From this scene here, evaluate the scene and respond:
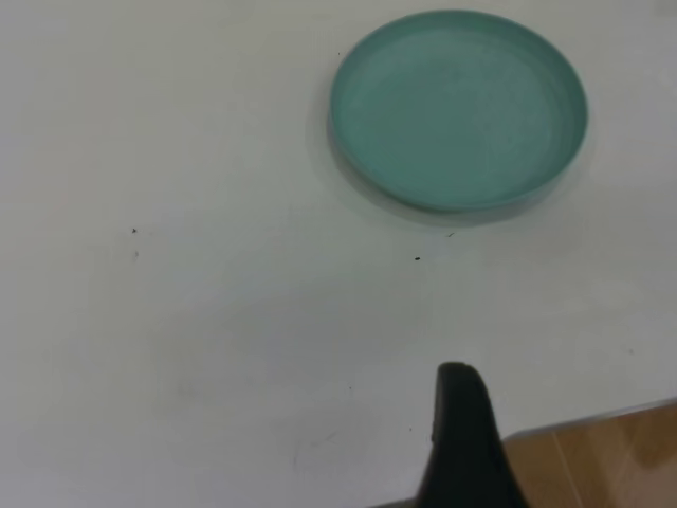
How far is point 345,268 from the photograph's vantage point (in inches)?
18.43

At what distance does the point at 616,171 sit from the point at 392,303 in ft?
0.67

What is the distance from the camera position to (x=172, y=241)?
48.1cm

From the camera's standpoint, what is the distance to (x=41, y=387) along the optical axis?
17.10 inches

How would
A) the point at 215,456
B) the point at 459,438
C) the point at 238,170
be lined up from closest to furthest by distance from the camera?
1. the point at 459,438
2. the point at 215,456
3. the point at 238,170

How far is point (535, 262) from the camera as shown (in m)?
0.47

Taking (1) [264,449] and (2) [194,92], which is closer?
(1) [264,449]

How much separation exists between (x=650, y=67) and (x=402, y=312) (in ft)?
1.00

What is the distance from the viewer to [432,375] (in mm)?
118

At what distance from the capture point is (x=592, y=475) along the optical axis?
402 mm

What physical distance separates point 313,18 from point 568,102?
231 millimetres

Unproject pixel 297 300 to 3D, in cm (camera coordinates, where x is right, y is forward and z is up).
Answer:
(-3.4, 45.8, -2.7)

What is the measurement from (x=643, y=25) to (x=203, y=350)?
0.46 metres

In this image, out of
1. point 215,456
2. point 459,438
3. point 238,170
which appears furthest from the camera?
point 238,170

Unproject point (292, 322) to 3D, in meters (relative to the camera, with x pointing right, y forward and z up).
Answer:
(-0.037, 0.451, -0.042)

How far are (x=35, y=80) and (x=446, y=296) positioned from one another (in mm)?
388

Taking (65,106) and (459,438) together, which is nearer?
(459,438)

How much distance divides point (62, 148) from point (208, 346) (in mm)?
211

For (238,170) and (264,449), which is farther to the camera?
(238,170)

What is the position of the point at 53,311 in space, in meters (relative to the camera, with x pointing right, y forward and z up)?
(-0.205, 0.458, -0.035)

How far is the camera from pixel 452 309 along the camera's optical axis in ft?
1.48

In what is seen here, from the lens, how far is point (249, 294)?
0.46 meters

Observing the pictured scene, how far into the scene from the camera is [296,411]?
424mm
